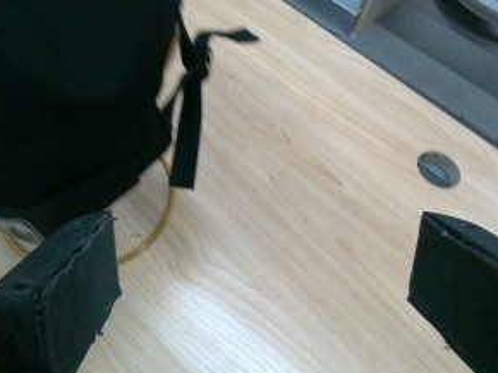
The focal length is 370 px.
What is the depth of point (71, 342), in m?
0.073
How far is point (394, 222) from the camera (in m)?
0.373
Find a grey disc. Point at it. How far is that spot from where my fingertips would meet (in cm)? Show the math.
Where the fingertips would meet: at (260, 227), depth ≈ 11.2 cm
Grey disc: at (438, 169), depth ≈ 41.4 cm
Ahead = object depth - fingertip depth = 41.4 - 11.2 = 30.2 cm
Right of the fingertips ≈ 22.2 cm
Down from the fingertips ≈ -4.7 cm
Distance = sqrt(ahead^2 + right^2 + down^2) = sqrt(30.2^2 + 22.2^2 + (-4.7)^2) = 37.8 cm
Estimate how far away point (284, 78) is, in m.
0.452
